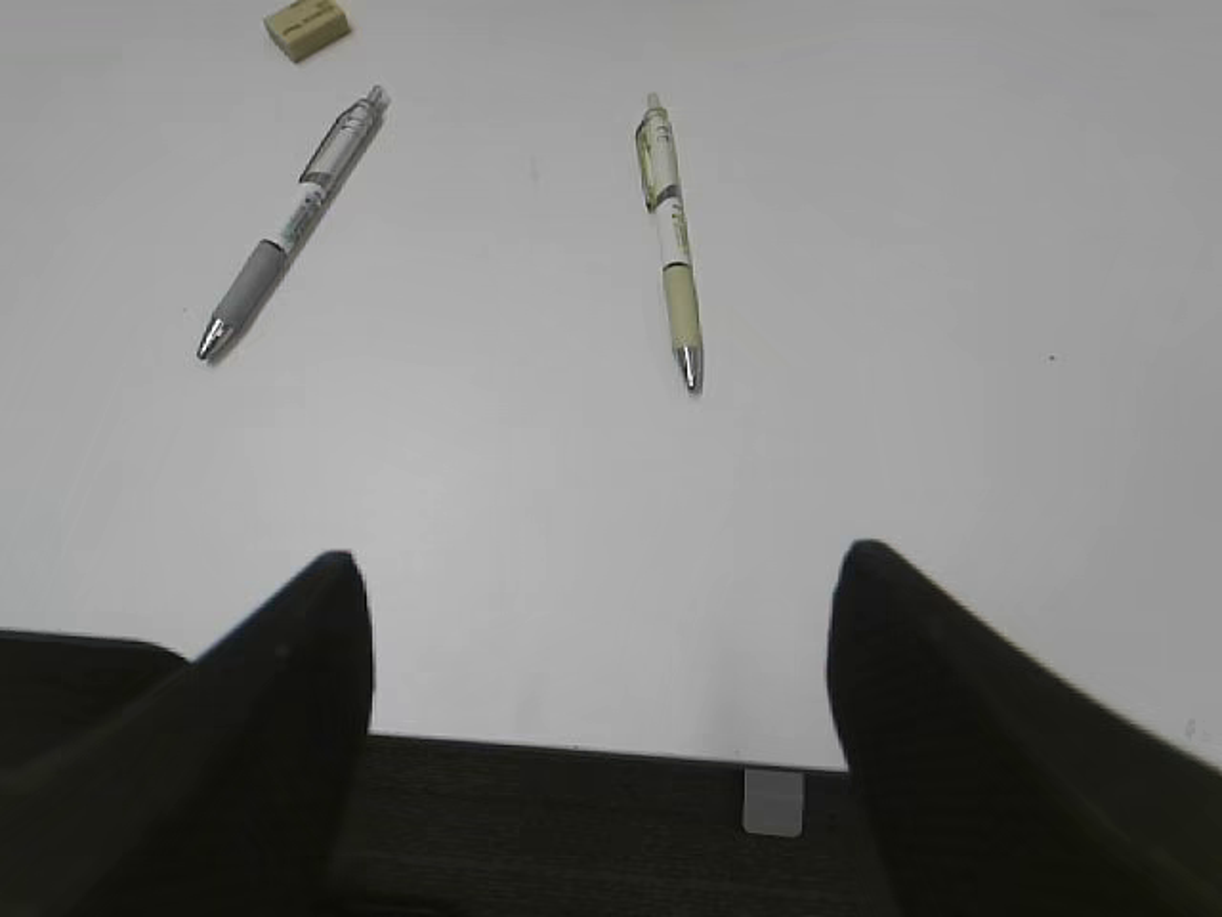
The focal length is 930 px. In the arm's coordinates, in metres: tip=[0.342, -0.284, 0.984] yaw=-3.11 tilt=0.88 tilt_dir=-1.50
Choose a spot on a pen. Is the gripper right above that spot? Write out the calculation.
Pen: pixel (354, 125)
Going straight down, the gripper lands at: (630, 848)
Error right in the image ≈ -0.110 m
Error up in the image ≈ 0.262 m
Image right, in the arm's axes = (cos(yaw), sin(yaw)) = (cos(-3.11), sin(-3.11)) = (-1.000, -0.032)
Image up, in the arm's axes = (-sin(yaw), cos(yaw)) = (0.032, -1.000)
Move = error right * image right + error up * image up = -0.110 * (-1.000, -0.032) + 0.262 * (0.032, -1.000) = (0.118, -0.258) m
New position = tip + move = (0.342, -0.284) + (0.118, -0.258) = (0.460, -0.542) m
Length of the move = sqrt(0.118^2 + (-0.258)^2) = 0.284 m
Lined up (within 0.02 m)? 0.284 >= 0.02, so no
